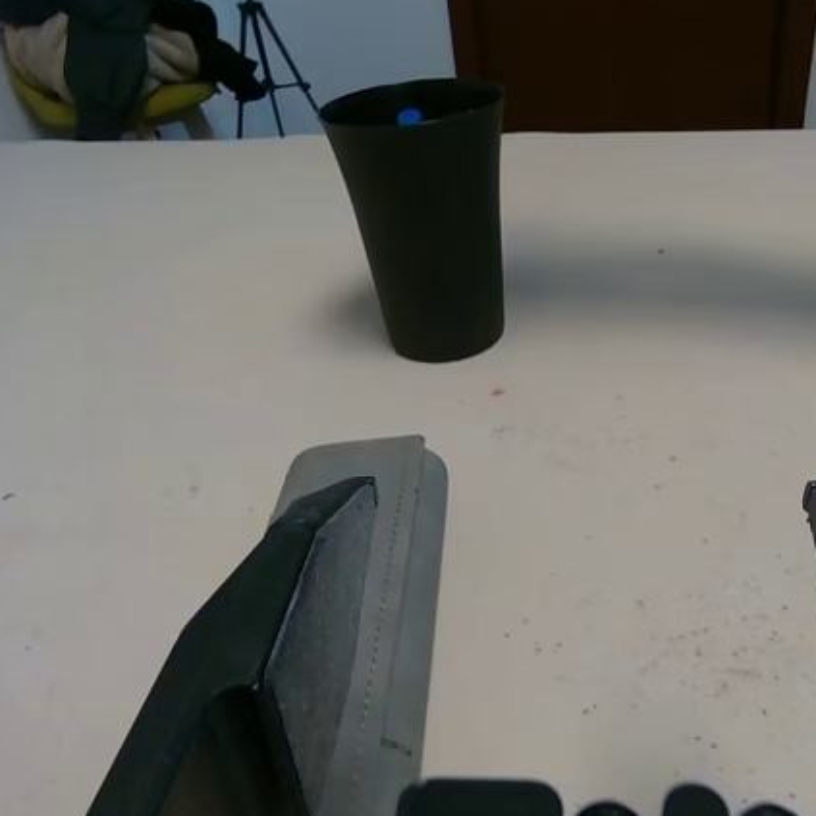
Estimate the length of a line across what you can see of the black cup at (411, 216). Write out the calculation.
Physical span ≈ 13.0 cm
Opposite edges: (411, 83), (411, 357)
Span in pixels = 357 − 83 = 274 px
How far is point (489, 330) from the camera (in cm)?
37.3
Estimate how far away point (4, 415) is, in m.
0.367
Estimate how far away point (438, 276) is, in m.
0.341
